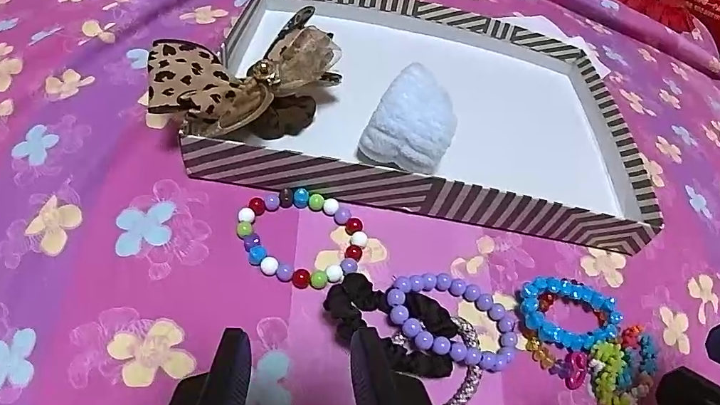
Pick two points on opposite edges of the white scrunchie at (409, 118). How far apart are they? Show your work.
Physical size ≈ 5.0 cm
Opposite edges: (377, 105), (450, 143)
Size in pixels = sqrt((450 - 377)^2 + (143 - 105)^2) = 82 px
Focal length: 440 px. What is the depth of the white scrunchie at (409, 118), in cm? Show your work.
Depth = focal length * physical size / size in pixels = 440 * 5.0 / 82 = 26.8 cm
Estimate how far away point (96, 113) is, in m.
0.30
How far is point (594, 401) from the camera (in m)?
0.20
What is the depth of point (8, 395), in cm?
18.2
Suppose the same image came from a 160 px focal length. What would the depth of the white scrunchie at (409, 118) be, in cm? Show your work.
Depth = focal length * physical size / size in pixels = 160 * 5.0 / 82 = 9.8 cm
